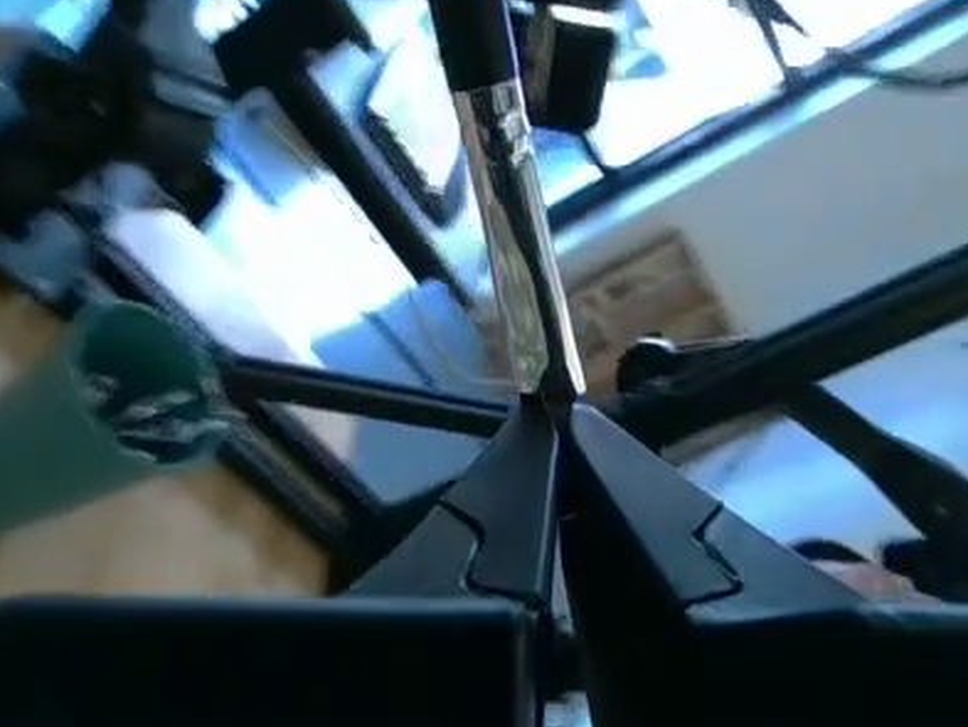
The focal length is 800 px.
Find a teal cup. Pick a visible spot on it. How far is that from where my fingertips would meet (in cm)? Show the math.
Where the fingertips would meet: pixel (549, 441), depth: about 11.0 cm
Teal cup: pixel (38, 457), depth: about 34.6 cm
Forward = object depth - fingertip depth = 34.6 - 11.0 = 23.6 cm
Right of the fingertips: about -20.1 cm
Down from the fingertips: about 4.9 cm
Total distance = sqrt(forward^2 + right^2 + down^2) = sqrt(23.6^2 + (-20.1)^2 + 4.9^2) = 31.4 cm
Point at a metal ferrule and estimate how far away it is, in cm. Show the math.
Position in the image: (493, 117)
Opposite edges: (486, 88), (554, 399)
Apparent span = sqrt((554 - 486)^2 + (399 - 88)^2) = 318 px
Real span: about 4.1 cm
Distance from the camera = focal length * real span / apparent span = 800 * 4.1 / 318 = 10.3 cm
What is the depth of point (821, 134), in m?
3.000
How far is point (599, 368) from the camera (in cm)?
369.2
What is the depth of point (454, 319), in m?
3.498
